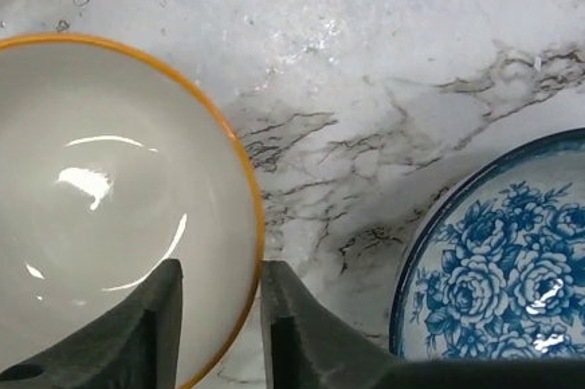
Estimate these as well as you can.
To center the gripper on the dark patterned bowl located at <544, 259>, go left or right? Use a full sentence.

The side of the gripper that the dark patterned bowl located at <544, 259> is on is the right.

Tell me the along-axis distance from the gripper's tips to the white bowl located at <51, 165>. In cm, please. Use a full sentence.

Measured along the approach axis, the fingertips are short of the white bowl located at <51, 165> by 4.8 centimeters.

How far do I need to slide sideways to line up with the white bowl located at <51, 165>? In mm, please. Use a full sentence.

The lateral move that lines the hand up with the white bowl located at <51, 165> is 60 millimeters to the left.

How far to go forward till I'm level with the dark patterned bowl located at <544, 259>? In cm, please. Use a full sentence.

The along-axis distance from the fingertips to the dark patterned bowl located at <544, 259> works out to 2.7 centimeters.

